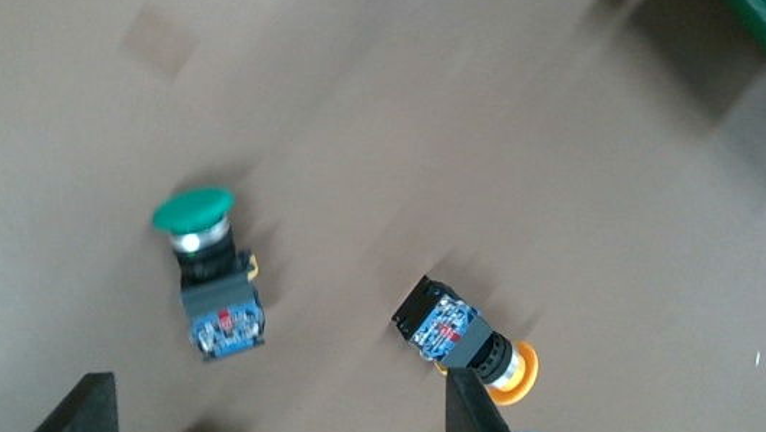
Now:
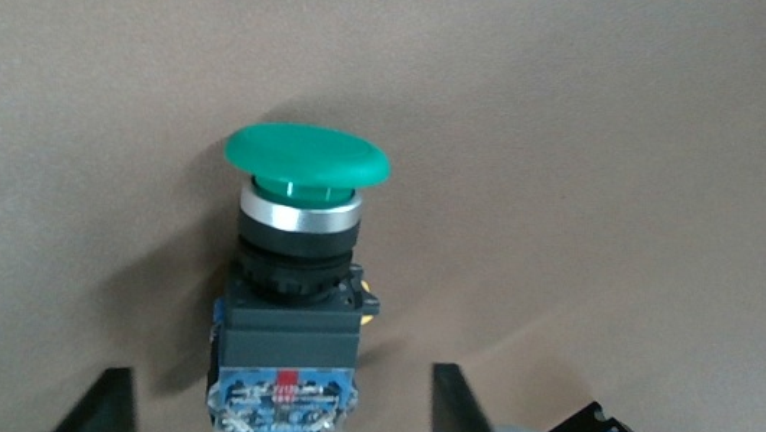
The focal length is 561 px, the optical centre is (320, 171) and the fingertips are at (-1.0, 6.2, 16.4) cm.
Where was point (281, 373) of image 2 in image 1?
[219, 313]
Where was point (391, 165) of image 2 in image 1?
[234, 197]
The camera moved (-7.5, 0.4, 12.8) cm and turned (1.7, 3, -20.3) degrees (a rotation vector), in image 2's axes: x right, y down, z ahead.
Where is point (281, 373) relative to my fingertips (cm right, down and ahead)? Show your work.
Same point in image 1: (219, 313)
Lens distortion: small
Without the rotation = (219, 313) rotated by (-1.7, -3, 20.3) degrees = (141, 282)
Shift in x = 141 - 281 = -140 px
Pixels from centre = 141 - 320 = -179 px
Depth = (focal length * move right - pixels from centre * move ahead) / shift = (561 * (-7.5) - (-179) * 12.8) / (-140) = (-4207.5 - (-2291.2)) / (-140) = -1916.3 / (-140) = 13.7 cm
Right of the camera = (x - centre x) * depth / focal length = (281 - 320) * 13.7 / 561 = -1.0 cm
Down from the camera = (y - centre y) * depth / focal length = (373 - 171) * 13.7 / 561 = 4.9 cm
Offset = (right, down, depth) - fingertips = (-1.0, 4.9, 13.7) - (-1.0, 6.2, 16.4) = (0.0, -1.3, -2.7) cm
Is that point where the fingertips would close? maybe
